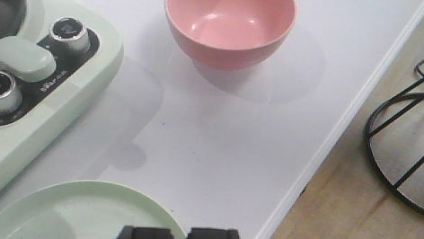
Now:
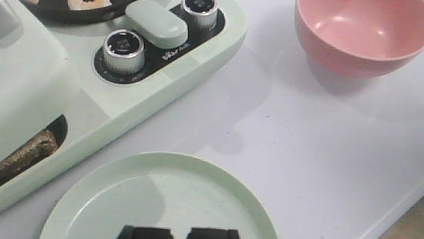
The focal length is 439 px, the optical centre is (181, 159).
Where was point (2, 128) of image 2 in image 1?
out of view
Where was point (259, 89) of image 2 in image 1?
[151, 98]
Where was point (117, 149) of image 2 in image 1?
[17, 190]
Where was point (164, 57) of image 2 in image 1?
[43, 88]
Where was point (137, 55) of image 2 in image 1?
[11, 93]
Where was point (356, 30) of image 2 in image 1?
[231, 24]
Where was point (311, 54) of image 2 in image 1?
[191, 55]
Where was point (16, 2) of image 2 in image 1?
out of view
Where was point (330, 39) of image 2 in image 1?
[208, 37]
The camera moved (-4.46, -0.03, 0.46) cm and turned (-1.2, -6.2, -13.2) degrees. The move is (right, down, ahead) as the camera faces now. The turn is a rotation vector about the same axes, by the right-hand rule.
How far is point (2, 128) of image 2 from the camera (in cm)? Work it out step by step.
In image 1: out of view, so can't triangulate
Depth ~ 27.5 cm
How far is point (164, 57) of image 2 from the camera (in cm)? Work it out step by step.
In image 1: (43, 88)
Lens distortion: small
With the camera's turn undone = (43, 88) rotated by (1.2, 6.2, 13.2) degrees = (113, 57)
Shift in x = 113 - 164 = -51 px
Pixels from centre = 113 - 181 = -68 px
Depth = (focal length * move right - pixels from centre * move ahead) / shift = (439 * (-4.46) - (-68) * 0.46) / (-51) = (-1957.94 - (-31.28)) / (-51) = -1926.66 / (-51) = 37.8 cm
